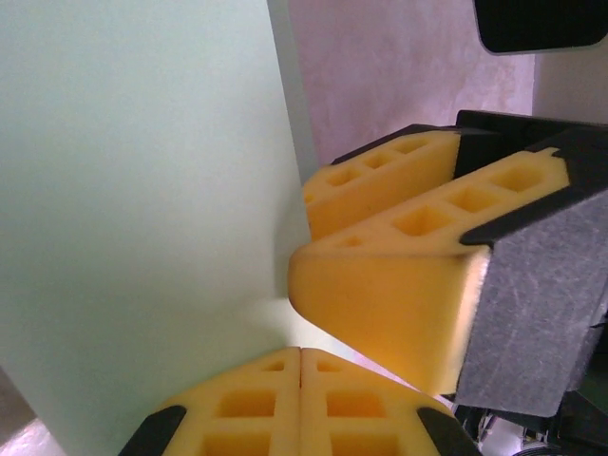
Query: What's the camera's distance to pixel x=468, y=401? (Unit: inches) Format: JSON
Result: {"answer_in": 3.1}
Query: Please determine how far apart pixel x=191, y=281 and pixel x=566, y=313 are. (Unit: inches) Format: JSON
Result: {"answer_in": 3.0}
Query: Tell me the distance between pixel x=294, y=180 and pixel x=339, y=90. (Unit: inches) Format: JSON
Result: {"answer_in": 3.6}
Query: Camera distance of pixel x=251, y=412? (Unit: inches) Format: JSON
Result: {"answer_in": 2.9}
